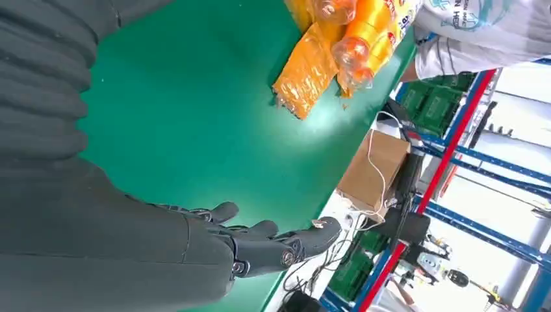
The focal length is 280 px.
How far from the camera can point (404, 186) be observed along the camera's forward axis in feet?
2.53

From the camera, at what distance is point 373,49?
501 mm

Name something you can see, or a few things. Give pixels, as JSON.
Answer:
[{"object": "bottles", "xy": [363, 32]}]

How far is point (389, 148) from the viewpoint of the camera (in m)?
0.79

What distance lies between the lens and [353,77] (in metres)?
0.53

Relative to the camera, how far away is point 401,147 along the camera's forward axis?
0.78m

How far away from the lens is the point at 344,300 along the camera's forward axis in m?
2.31

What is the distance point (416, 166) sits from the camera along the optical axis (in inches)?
30.42
